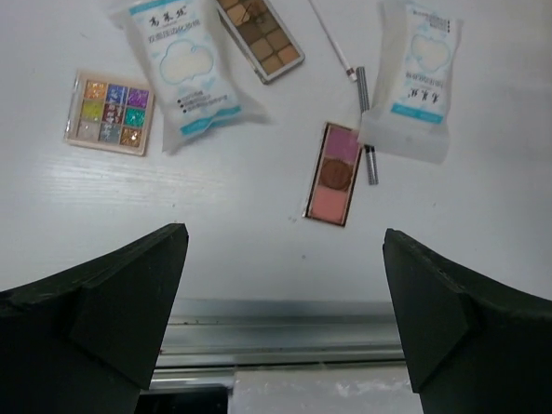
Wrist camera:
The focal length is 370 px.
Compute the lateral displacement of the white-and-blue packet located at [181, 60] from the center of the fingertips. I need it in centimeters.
That's 9.7 centimeters left.
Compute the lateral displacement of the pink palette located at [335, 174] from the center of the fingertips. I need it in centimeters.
That's 4.4 centimeters right.
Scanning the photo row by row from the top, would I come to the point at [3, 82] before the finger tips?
Yes.
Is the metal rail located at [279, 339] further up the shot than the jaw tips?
No.
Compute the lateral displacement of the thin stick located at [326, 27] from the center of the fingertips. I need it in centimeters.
That's 3.4 centimeters right.
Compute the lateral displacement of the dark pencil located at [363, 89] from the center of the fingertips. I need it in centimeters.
That's 7.5 centimeters right.
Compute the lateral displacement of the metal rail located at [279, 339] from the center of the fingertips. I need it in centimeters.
That's 1.3 centimeters left.
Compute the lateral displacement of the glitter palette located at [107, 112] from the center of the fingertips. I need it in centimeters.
That's 17.5 centimeters left.
